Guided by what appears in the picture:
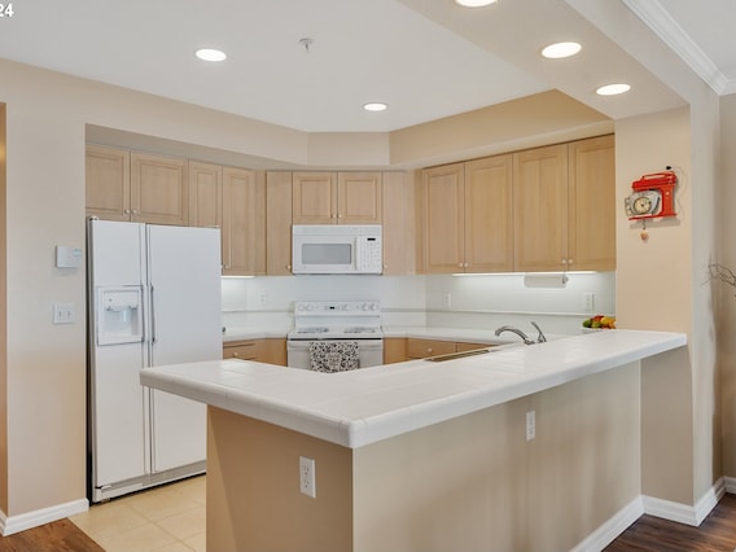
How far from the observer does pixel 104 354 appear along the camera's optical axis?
324 cm

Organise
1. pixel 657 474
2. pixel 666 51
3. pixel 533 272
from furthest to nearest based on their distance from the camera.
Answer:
pixel 533 272, pixel 657 474, pixel 666 51

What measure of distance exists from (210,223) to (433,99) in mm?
1910

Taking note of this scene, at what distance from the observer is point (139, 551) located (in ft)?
8.74

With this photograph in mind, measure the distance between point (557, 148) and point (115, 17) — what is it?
9.36ft

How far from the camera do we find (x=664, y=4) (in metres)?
2.29

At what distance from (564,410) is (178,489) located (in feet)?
7.99

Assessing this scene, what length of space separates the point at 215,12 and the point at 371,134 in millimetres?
2199

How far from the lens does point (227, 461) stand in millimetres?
1911

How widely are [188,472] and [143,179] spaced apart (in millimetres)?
1997

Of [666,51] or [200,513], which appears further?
[200,513]

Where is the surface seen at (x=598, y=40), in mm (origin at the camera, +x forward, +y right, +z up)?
(2074, 872, 892)

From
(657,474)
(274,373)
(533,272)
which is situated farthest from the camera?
(533,272)

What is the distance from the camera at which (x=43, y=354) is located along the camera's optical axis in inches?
119

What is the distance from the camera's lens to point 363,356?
4.42 m

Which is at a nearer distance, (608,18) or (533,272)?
(608,18)

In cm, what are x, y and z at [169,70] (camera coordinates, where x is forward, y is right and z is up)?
(310, -113, 116)

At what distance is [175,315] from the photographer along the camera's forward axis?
3.58 m

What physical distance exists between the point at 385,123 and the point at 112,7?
2.24 meters

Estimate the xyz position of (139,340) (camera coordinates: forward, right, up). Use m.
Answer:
(3.39, -1.41, -0.40)

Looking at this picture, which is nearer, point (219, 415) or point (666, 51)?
point (219, 415)

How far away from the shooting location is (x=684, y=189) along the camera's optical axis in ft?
9.53

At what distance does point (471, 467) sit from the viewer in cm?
189
